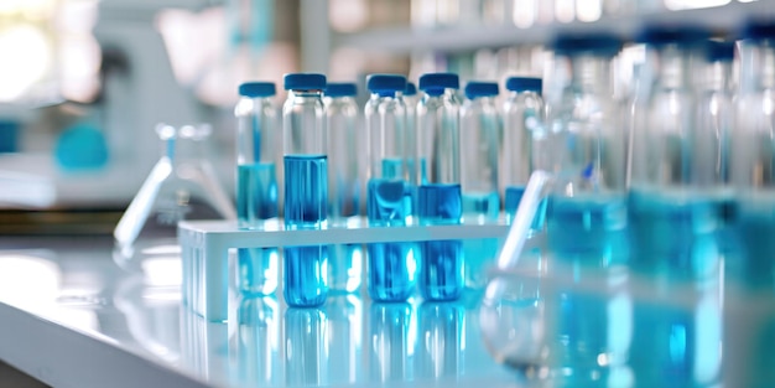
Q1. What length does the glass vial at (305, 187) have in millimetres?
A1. 101 mm

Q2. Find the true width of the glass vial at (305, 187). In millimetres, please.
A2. 18 mm

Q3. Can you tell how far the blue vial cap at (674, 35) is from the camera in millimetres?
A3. 514 mm

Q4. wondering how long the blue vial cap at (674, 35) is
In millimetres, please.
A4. 23 mm

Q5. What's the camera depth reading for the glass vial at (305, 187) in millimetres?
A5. 707 mm

